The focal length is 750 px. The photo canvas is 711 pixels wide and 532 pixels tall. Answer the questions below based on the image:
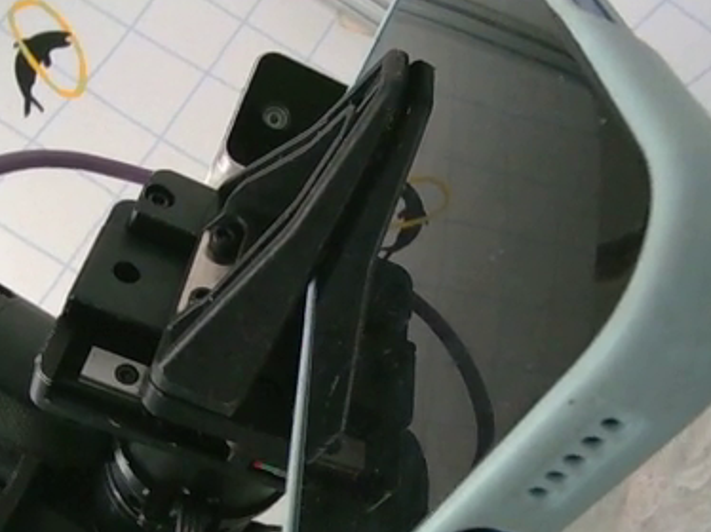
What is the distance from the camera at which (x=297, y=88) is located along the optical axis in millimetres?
233

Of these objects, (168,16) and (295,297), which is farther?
(168,16)

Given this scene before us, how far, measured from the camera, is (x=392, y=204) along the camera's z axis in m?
0.131

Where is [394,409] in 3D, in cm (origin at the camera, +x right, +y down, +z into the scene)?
(0.5, 1.7, 8.8)

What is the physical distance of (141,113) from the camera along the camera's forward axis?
0.748 metres

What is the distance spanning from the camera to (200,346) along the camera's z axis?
0.152 m

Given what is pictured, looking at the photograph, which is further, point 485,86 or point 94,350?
point 94,350

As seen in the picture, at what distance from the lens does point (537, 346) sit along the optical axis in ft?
0.198

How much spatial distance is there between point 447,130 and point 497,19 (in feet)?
0.057

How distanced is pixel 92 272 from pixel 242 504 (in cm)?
7.7

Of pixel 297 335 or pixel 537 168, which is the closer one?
pixel 537 168

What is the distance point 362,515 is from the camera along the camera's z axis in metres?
0.082

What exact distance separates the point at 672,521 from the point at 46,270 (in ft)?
1.876

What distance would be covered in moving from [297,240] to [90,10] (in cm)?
71.8

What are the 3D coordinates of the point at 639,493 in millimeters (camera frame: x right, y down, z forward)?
(230, 184, 597)

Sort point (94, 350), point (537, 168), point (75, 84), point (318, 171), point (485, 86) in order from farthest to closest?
point (75, 84) > point (94, 350) > point (318, 171) > point (485, 86) > point (537, 168)

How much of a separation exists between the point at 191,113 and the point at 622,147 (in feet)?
2.424

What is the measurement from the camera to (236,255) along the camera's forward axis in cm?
18.1

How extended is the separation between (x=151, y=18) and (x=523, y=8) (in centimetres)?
75.3

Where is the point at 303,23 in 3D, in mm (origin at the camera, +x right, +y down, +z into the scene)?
(-57, -257, 813)

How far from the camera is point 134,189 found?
729 millimetres

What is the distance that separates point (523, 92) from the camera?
0.087 m

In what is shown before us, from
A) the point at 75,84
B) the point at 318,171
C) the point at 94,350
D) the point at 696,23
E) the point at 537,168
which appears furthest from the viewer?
the point at 75,84
